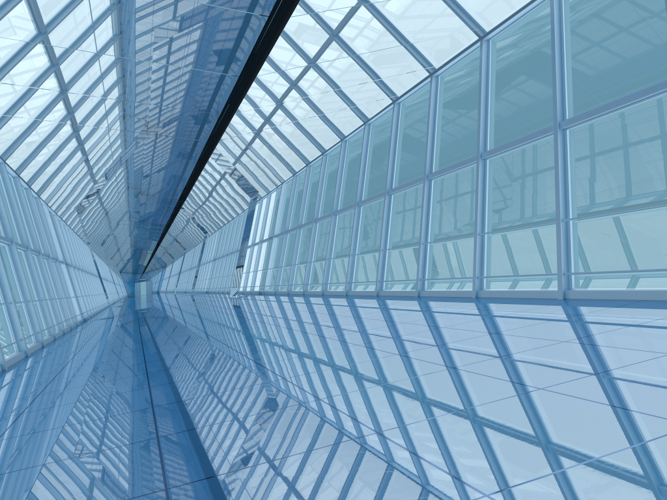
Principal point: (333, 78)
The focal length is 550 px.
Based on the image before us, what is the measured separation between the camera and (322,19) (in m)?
6.78

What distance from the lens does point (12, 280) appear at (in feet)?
62.7

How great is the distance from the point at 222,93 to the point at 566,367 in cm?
635

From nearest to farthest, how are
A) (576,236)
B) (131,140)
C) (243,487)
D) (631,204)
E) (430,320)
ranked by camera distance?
(243,487) → (430,320) → (131,140) → (576,236) → (631,204)

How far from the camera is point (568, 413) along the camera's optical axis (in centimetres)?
263

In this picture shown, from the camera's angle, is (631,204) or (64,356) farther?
(631,204)

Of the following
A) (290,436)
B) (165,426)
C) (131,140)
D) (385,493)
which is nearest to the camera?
(385,493)

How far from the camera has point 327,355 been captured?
17.3ft

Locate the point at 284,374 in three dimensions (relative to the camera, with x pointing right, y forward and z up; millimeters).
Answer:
(-409, 4646, -2493)

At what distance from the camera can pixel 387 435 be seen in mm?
2688

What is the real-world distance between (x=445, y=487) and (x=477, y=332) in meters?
3.61

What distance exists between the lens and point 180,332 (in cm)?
1018

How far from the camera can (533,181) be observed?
44.4m

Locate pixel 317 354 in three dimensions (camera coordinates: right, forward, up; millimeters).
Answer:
(-157, 5411, -2712)

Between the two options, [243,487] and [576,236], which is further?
[576,236]

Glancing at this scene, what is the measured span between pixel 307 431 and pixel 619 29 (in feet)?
192

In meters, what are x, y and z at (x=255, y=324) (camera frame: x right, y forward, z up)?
(-1.35, 9.56, -4.27)

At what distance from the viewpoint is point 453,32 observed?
370 inches

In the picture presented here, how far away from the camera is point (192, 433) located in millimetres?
3232

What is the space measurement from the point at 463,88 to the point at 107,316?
107 feet

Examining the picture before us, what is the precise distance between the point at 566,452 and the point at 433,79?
10307 millimetres

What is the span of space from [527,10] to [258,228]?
17885mm
